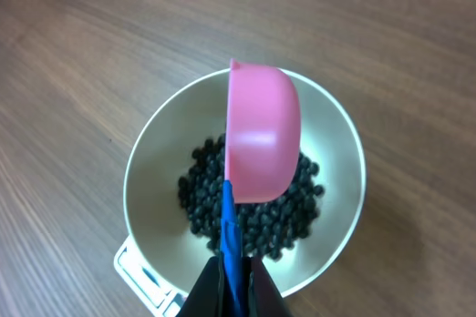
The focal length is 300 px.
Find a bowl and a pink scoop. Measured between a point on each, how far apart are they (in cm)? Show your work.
Bowl: pixel (188, 119), depth ≈ 25.2 cm
Pink scoop: pixel (263, 128), depth ≈ 11.8 cm
Gap across the image ≈ 5.7 cm
Depth gap = 25.2 - 11.8 = 13.4 cm
Total distance = sqrt(gap across the image^2 + depth gap^2) = sqrt(5.7^2 + 13.4^2) = 14.6 cm
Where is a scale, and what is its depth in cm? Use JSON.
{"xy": [161, 299], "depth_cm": 27.1}
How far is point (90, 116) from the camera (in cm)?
39.9
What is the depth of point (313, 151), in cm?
24.2
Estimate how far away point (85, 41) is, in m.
0.46
